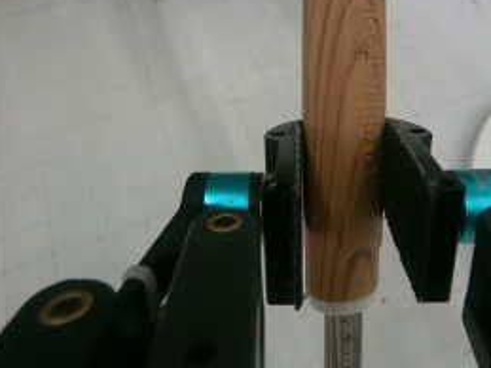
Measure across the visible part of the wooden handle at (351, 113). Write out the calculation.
Real size ≈ 1.7 cm
Edges: (304, 113), (383, 113)
Size in the image = 383 − 304 = 79 px
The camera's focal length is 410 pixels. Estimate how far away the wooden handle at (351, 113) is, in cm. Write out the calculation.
Distance = focal length × real size ÷ size in the image = 410 × 1.7 ÷ 79 = 8.8 cm
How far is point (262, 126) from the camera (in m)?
0.256
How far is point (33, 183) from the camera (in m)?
0.231
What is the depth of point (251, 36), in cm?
29.8
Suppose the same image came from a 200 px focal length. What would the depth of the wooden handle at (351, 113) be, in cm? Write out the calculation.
Distance = focal length × real size ÷ size in the image = 200 × 1.7 ÷ 79 = 4.3 cm
